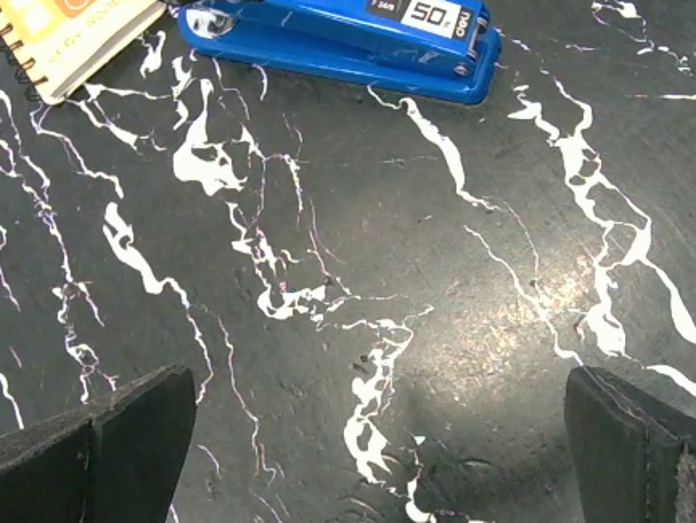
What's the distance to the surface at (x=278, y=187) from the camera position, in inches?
Approx. 11.4 inches.
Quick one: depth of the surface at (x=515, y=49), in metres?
Approx. 0.266 metres.
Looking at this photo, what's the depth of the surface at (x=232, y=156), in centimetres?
Approx. 29.9 centimetres.
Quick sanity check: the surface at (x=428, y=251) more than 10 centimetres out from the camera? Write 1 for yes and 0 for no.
1
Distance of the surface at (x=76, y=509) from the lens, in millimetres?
Approx. 95 millimetres.
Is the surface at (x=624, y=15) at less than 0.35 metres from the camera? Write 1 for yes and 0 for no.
1
